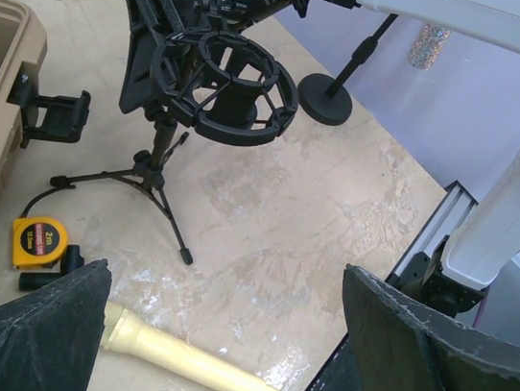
<question>Poking the yellow tape measure at x=40, y=234 so it moves away from the image's vertical centre line: left or right side?</question>
<answer>right</answer>
<question>When laying out callouts, which side of the yellow tape measure at x=40, y=234, left or right, is farther from the gripper?</question>
<answer>left</answer>
<question>If the left and right halves of the photo were swapped, would the part of the stand at x=148, y=167 end up in the right half?</question>
<answer>yes</answer>
